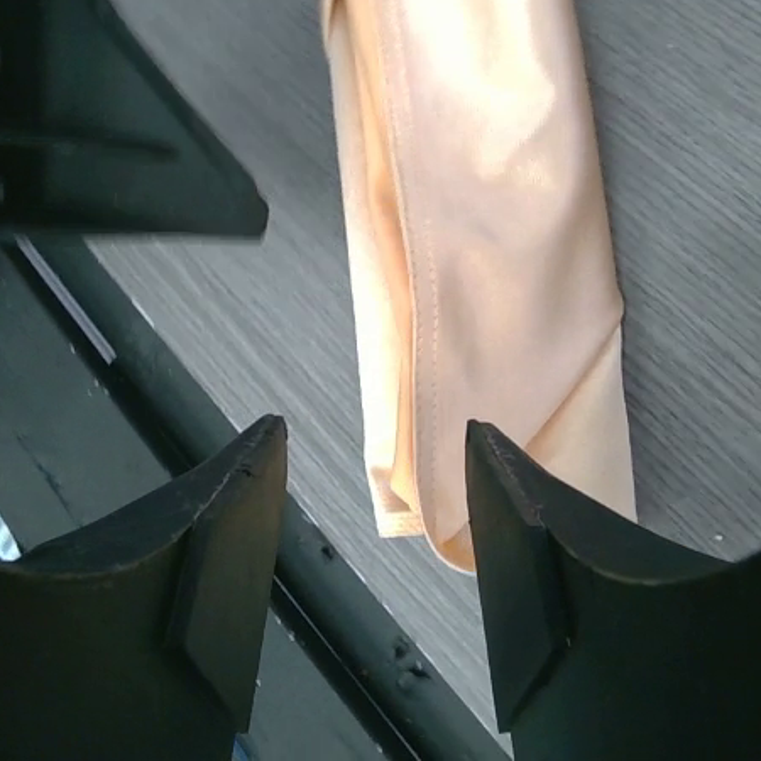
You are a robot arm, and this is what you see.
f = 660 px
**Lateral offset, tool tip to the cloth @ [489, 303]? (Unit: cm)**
right: 3.2

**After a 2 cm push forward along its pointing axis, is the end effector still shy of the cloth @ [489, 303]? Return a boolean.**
True

